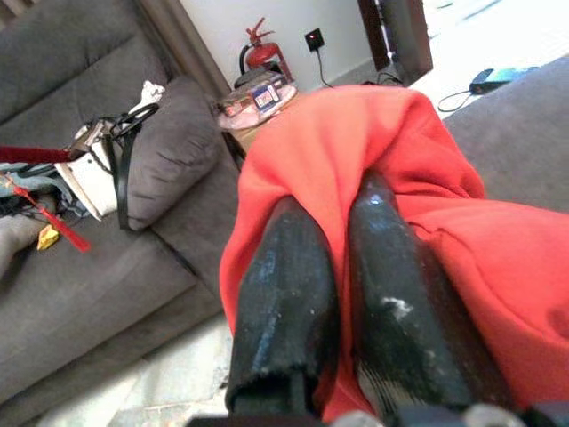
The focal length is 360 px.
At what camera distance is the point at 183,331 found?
3.222 feet

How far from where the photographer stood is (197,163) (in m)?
0.724

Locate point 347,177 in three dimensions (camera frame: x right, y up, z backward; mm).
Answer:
(14, 6, -76)

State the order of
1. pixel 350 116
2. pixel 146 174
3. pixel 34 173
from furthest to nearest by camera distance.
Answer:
pixel 34 173, pixel 146 174, pixel 350 116

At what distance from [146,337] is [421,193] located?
1001 millimetres

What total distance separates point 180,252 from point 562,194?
2.441 feet

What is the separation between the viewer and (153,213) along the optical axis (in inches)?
29.54

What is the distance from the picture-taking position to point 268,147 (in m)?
0.089

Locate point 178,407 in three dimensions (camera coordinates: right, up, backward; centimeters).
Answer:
(-26.3, -50.9, -90.9)

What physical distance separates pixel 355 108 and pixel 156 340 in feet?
3.335

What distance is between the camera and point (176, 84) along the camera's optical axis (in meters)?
1.080

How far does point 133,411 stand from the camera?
3.156 ft

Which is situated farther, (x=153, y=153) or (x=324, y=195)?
(x=153, y=153)

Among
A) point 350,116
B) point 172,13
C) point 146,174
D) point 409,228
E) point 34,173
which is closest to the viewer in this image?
point 409,228

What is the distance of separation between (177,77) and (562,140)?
111.9 centimetres

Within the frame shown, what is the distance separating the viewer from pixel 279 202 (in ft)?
0.260

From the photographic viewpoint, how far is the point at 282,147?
0.086 meters

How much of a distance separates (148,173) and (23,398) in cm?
72.8

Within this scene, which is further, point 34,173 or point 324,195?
point 34,173

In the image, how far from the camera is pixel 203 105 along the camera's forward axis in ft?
2.917

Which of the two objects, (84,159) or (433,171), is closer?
(433,171)

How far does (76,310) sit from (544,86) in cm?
92.7

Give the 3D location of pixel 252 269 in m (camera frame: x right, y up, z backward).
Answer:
(-0.005, -0.011, -0.061)
